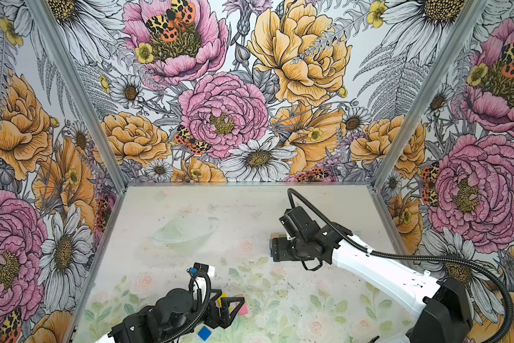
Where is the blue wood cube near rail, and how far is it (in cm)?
(204, 333), 82.1 cm
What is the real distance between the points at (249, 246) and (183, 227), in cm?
28.0
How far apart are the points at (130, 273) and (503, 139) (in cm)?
116.7
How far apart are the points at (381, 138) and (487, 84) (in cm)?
38.9
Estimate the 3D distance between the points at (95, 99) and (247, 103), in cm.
54.8
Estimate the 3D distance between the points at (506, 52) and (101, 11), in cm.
108.6
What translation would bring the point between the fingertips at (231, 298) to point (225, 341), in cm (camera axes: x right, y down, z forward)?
-2.2, 16.3, 9.6
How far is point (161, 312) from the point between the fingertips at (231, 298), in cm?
24.1
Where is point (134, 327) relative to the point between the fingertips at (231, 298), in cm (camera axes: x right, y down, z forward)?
-19.3, 0.2, -17.3
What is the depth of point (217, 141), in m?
1.106
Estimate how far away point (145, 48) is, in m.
0.845
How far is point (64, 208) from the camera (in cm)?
86.7
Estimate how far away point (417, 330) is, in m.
0.452
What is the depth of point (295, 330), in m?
0.835
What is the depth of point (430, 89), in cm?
90.9
